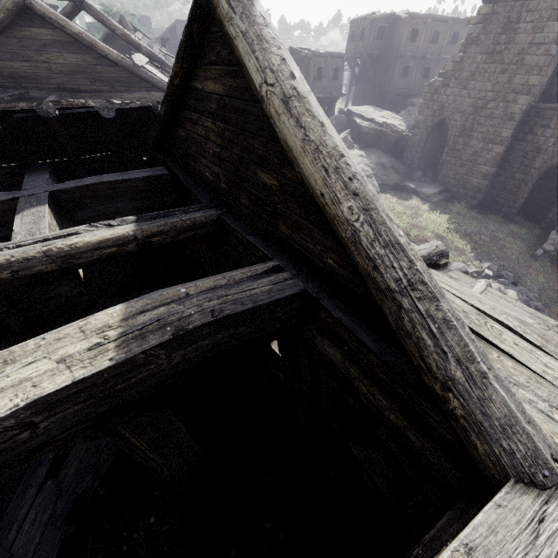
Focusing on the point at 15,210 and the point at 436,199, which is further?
the point at 436,199

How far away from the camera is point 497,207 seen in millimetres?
18594

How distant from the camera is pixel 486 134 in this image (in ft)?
55.4

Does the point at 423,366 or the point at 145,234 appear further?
the point at 145,234

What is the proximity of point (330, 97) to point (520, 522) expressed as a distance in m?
31.1

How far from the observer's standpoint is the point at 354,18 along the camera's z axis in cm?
2916

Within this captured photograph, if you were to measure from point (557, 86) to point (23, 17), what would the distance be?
26.0 metres

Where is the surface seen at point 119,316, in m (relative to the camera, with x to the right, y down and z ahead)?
(-1.33, 0.31, 2.34)

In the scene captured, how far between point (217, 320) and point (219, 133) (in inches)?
109

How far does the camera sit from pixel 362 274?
203 cm

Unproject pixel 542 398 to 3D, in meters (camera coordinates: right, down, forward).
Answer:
(2.08, 0.94, 2.21)

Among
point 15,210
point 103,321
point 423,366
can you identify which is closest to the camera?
point 423,366

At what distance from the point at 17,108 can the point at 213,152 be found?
3.27 metres

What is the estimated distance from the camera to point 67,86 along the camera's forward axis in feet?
33.0

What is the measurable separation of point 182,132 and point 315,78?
24.5m

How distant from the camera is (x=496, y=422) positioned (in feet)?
5.22

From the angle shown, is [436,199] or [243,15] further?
[436,199]

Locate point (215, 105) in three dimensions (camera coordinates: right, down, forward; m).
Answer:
(-0.83, -2.30, 3.68)

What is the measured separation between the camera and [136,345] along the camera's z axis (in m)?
2.12

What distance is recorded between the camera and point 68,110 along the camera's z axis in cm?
476

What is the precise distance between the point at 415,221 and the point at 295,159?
49.1 feet

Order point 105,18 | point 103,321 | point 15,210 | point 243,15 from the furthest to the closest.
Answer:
point 105,18
point 15,210
point 243,15
point 103,321

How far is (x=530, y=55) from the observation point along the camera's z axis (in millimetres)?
14352
